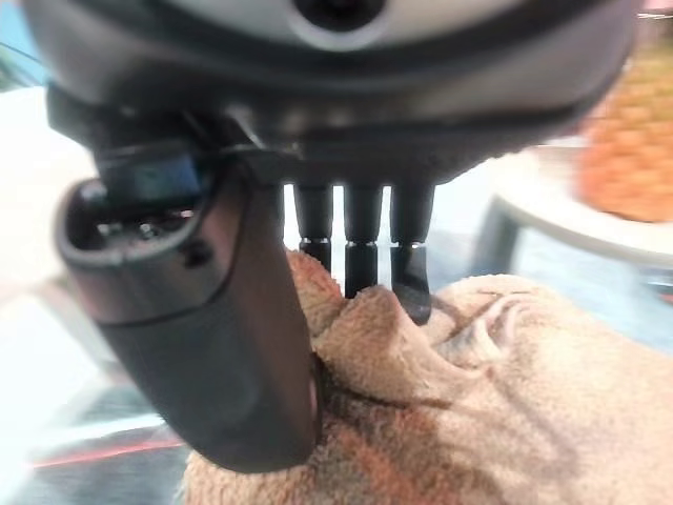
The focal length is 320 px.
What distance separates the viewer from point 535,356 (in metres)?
0.116

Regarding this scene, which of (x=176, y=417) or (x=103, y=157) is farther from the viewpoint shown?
(x=176, y=417)

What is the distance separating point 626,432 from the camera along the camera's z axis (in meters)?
0.109

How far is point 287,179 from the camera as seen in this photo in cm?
7.5

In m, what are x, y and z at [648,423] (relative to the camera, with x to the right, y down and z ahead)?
(0.110, 0.057, 0.111)

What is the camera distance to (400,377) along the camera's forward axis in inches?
3.82

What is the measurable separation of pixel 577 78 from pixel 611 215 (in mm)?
259

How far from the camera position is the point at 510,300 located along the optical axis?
0.425 ft

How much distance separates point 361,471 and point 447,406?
0.033 metres

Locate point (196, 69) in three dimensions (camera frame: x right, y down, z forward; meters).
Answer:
(-0.020, -0.027, 0.045)

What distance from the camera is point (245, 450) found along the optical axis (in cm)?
8.3

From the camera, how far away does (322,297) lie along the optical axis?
105 millimetres

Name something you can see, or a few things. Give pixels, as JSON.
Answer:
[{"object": "cloth", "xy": [473, 399]}]

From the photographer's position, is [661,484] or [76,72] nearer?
[76,72]

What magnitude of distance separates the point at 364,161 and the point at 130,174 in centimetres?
4.2

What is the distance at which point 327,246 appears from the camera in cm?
14.0

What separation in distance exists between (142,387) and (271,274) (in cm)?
3.5

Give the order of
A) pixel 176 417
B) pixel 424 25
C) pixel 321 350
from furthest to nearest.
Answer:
pixel 321 350, pixel 176 417, pixel 424 25
